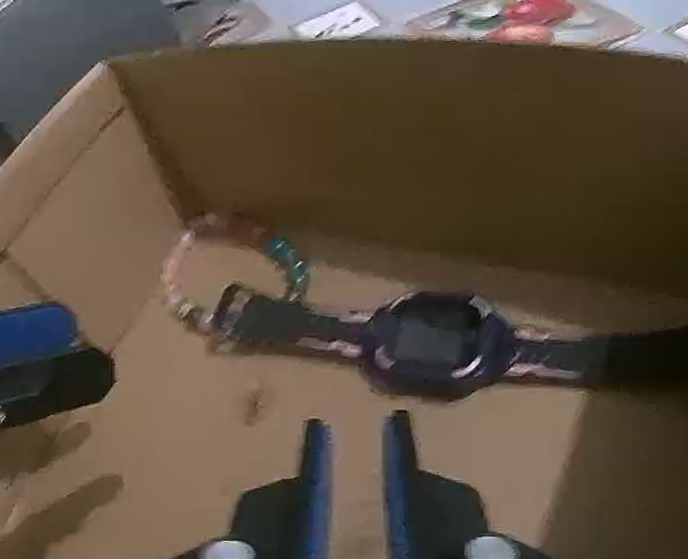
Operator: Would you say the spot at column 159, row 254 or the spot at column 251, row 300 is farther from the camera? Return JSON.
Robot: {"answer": "spot at column 159, row 254"}
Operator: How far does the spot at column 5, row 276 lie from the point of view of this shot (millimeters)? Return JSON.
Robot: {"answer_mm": 246}
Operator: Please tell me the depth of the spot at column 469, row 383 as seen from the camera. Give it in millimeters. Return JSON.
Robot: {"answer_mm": 229}
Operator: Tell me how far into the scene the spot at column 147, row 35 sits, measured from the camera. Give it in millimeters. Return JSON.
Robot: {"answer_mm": 1565}
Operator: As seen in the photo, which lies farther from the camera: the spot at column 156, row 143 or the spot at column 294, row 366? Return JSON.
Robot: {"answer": "spot at column 156, row 143"}
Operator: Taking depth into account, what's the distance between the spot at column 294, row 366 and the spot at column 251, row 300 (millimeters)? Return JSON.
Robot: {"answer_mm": 37}
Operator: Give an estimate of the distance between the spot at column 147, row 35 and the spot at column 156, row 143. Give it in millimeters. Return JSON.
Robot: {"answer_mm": 1463}
